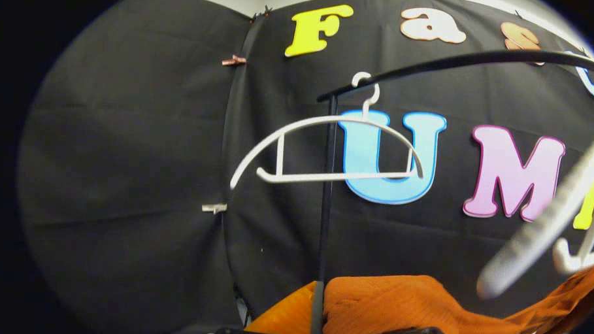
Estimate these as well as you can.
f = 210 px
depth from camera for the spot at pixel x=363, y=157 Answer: ~58.2 centimetres
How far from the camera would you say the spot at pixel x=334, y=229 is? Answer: ~65.3 centimetres
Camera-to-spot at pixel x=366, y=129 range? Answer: ~57.0 centimetres
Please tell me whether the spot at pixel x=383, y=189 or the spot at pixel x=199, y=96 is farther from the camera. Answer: The spot at pixel x=199, y=96
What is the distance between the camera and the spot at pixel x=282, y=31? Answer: ~78.8 centimetres
